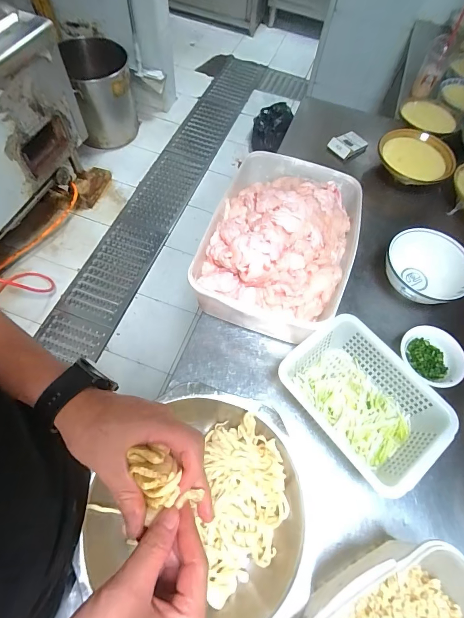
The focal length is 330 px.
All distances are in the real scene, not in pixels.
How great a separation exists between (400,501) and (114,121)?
2.056m

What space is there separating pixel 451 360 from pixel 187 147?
181.2 centimetres

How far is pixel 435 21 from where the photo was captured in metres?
1.386

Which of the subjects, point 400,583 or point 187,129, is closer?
point 400,583

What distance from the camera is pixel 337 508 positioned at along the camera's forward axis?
53.1 cm

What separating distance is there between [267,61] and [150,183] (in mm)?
1306

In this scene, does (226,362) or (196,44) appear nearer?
(226,362)

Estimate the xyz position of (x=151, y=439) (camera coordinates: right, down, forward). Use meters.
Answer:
(-0.064, 0.105, 0.265)

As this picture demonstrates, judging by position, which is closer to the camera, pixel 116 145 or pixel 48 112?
pixel 48 112

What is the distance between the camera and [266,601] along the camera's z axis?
1.513 ft

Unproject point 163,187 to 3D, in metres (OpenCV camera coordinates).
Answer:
(-0.379, -0.669, 1.816)

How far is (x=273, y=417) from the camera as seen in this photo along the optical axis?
51.6cm

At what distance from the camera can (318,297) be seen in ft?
2.031

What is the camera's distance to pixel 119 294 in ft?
5.009

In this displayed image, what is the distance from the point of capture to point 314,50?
211.3 centimetres

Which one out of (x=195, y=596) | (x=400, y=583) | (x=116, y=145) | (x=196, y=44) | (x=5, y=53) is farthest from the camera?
(x=196, y=44)

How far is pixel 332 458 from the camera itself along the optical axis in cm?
56.3

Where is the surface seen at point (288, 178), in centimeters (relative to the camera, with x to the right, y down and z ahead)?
(12.4, -28.6, 72.1)

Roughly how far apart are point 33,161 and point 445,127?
4.633 ft

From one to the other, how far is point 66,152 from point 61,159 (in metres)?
0.057

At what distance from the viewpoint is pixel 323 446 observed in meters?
0.571

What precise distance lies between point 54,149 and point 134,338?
85.1cm

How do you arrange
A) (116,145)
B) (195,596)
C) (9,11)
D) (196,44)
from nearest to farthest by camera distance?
(195,596), (9,11), (116,145), (196,44)
